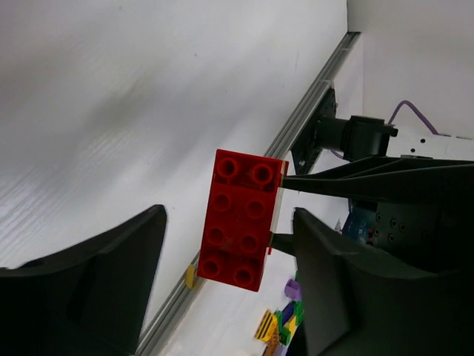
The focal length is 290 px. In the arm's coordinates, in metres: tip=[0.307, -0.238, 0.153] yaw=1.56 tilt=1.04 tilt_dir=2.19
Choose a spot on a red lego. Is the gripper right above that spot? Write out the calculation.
Red lego: at (246, 183)
Where the gripper would land: (86, 164)
Error right in the picture ~ 0.000 m
Error up in the picture ~ 0.019 m (as if seen from straight overhead; perspective puts the point's pixel below the landing spot)
Picture right, in the arm's axes = (cos(yaw), sin(yaw)) = (cos(1.56), sin(1.56)) = (0.011, 1.000)
Picture up, in the arm's axes = (-sin(yaw), cos(yaw)) = (-1.000, 0.011)
Move = error right * picture right + error up * picture up = 0.000 * (0.011, 1.000) + 0.019 * (-1.000, 0.011) = (-0.019, 0.000) m
Goal = tip + move = (0.307, -0.238) + (-0.019, 0.000) = (0.288, -0.238) m
Length of the move = sqrt((-0.019)**2 + 0.000**2) = 0.019 m
Lined up (within 0.02 m)? 0.019 < 0.02, so yes
